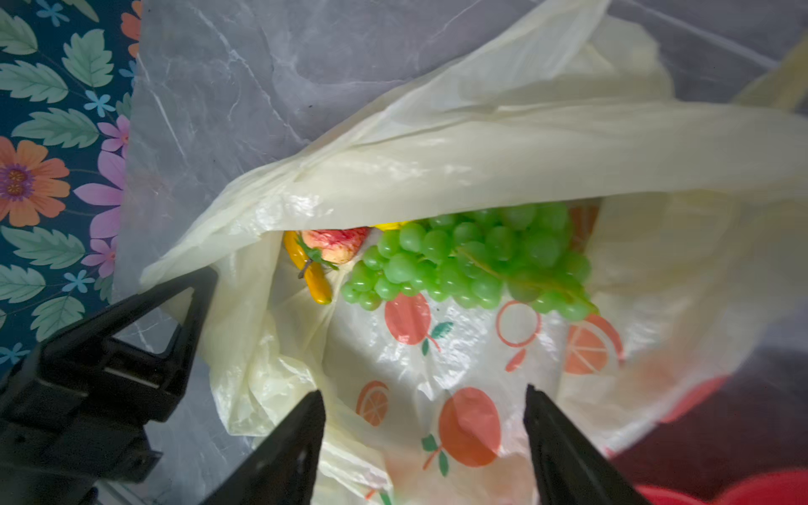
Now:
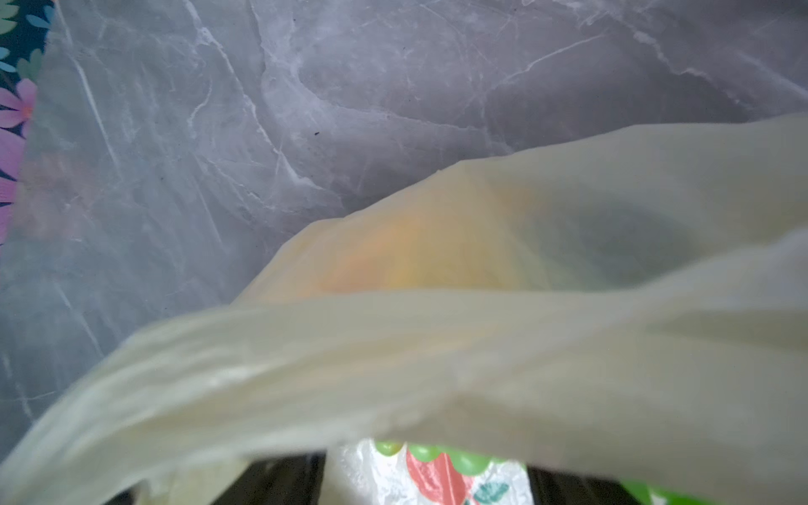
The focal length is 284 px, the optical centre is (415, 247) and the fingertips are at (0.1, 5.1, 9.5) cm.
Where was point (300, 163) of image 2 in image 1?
[301, 129]
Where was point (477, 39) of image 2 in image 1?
[410, 16]
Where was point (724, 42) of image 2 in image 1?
out of view
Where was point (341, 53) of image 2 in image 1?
[321, 46]
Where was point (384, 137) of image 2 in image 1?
[354, 98]
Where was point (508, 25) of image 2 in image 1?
[428, 2]
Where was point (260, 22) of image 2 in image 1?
[268, 37]
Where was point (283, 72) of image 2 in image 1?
[286, 69]
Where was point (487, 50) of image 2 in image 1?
[416, 22]
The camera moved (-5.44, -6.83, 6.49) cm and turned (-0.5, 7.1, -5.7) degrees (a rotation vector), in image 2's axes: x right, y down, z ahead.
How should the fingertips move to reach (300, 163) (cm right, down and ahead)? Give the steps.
In image 1: (301, 129)
Lens distortion: small, but non-square pixels can throw off triangulation
Estimated depth ≈ 19.8 cm
Right of the camera ≈ -8.1 cm
Down from the camera ≈ -5.5 cm
From the fingertips = (right, down, depth) - fingertips = (-8.1, -5.5, 19.8) - (0.1, 5.1, 9.5) = (-8.2, -10.6, 10.3) cm
Would closing now pinch that exact spot? no
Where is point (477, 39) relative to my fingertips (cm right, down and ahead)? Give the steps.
In image 1: (410, 16)
Lens distortion: small
Corrected for the turn = (410, 16) rotated by (0.5, -7.1, 5.7) degrees = (398, 10)
Shift in x = 398 - 477 = -79 px
Pixels from centre = 398 - 415 = -17 px
Depth = (focal length × move right - pixels from centre × move ahead) / shift = (284 × (-5.44) - (-17) × 6.49) / (-79) = (-1544.96 - (-110.33)) / (-79) = -1434.63 / (-79) = 18.2 cm
Right of the camera ≈ 4.0 cm
Down from the camera ≈ -12.5 cm
From the fingertips = (right, down, depth) - fingertips = (4.0, -12.5, 18.2) - (0.1, 5.1, 9.5) = (3.9, -17.6, 8.7) cm
Would closing now pinch that exact spot? no
